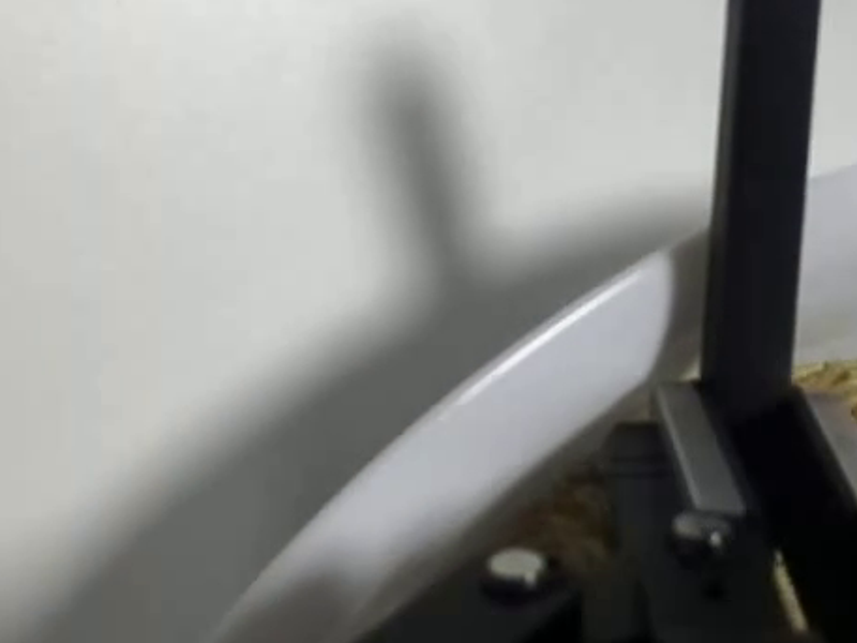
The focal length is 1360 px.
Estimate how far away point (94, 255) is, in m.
0.169
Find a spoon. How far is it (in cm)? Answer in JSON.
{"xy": [764, 141], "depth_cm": 15.5}
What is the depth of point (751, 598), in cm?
11.8
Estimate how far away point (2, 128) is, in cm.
16.1
